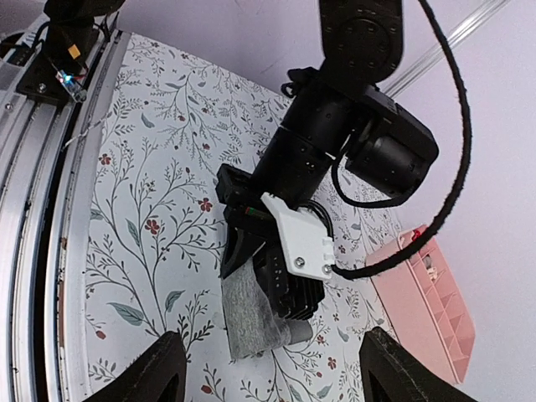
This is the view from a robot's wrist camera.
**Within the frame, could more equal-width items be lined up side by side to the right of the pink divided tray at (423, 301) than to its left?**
no

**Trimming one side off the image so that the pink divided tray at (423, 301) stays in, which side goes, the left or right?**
left

